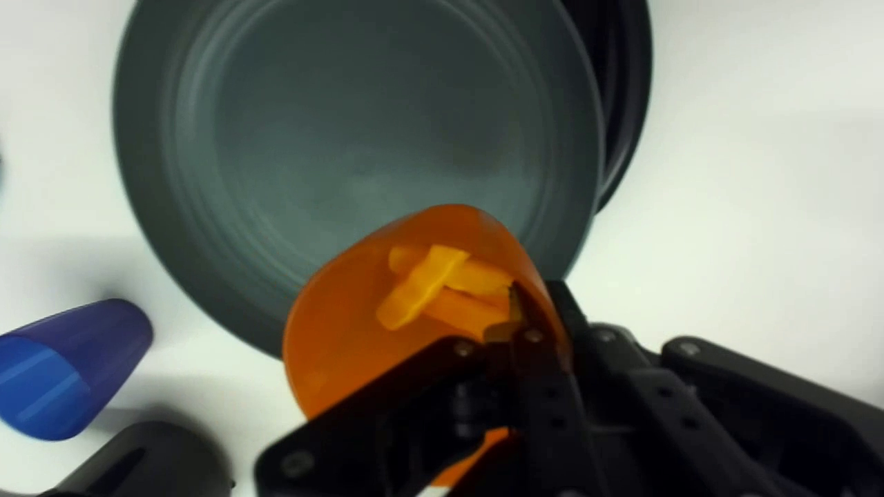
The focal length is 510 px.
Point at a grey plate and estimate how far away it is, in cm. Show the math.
Position in the image: (320, 116)
Edges: (123, 177), (598, 177)
Apparent size = 598 - 123 = 475 px
True size ≈ 25.5 cm
Distance from the camera = focal length * true size / apparent size = 510 * 25.5 / 475 = 27.4 cm
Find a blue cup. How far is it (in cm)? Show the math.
Position in the image: (72, 354)
Edges: (56, 315), (91, 419)
Apparent size = sqrt((91 - 56)^2 + (419 - 315)^2) = 110 px
True size ≈ 7.1 cm
Distance from the camera = focal length * true size / apparent size = 510 * 7.1 / 110 = 32.9 cm
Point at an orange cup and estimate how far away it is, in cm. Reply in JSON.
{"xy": [342, 349], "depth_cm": 17.3}
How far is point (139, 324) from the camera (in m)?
0.37
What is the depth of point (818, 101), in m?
0.28
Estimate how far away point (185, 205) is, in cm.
30.2
